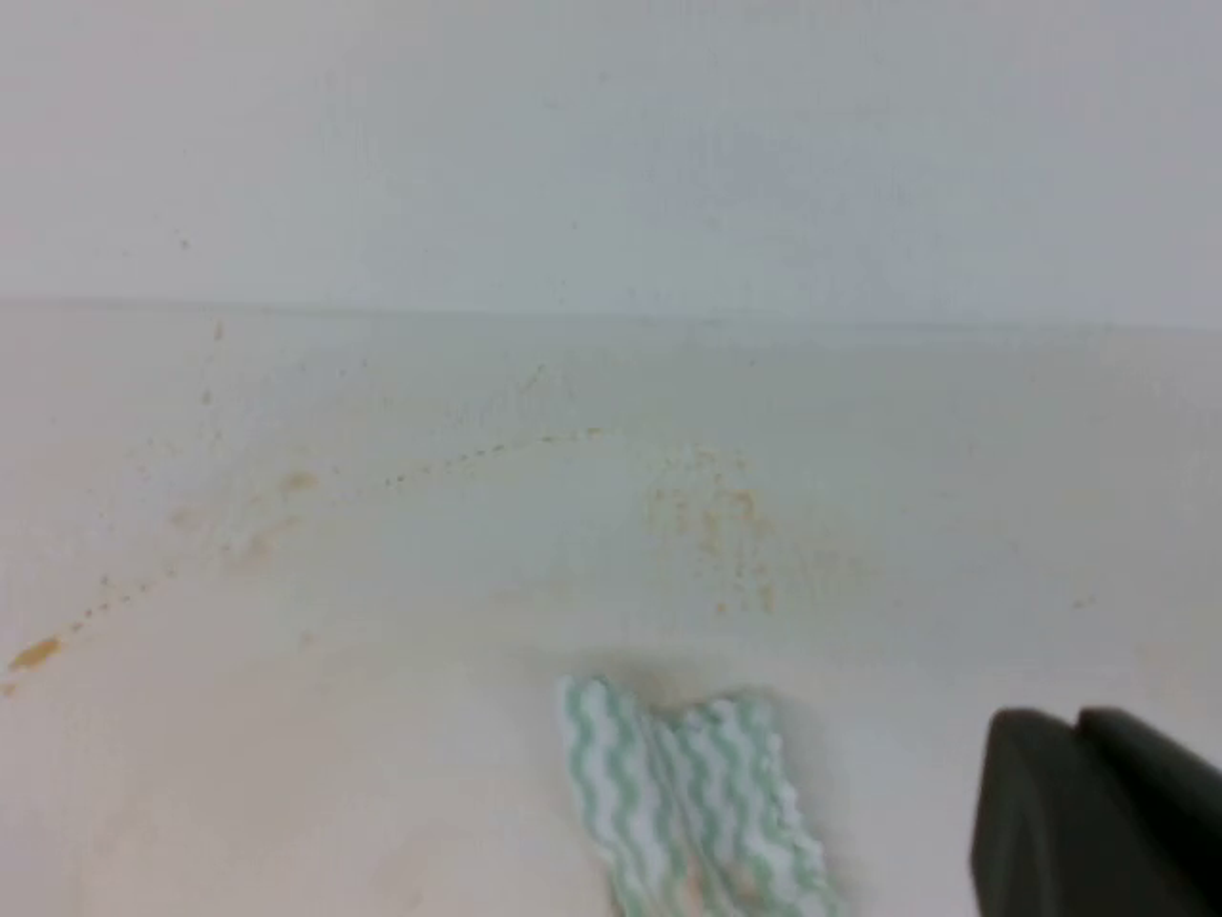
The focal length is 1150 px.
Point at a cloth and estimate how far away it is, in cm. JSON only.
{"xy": [697, 805], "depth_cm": 42.4}
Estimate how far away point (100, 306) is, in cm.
67.9
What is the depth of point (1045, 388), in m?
0.556
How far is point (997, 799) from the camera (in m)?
0.108
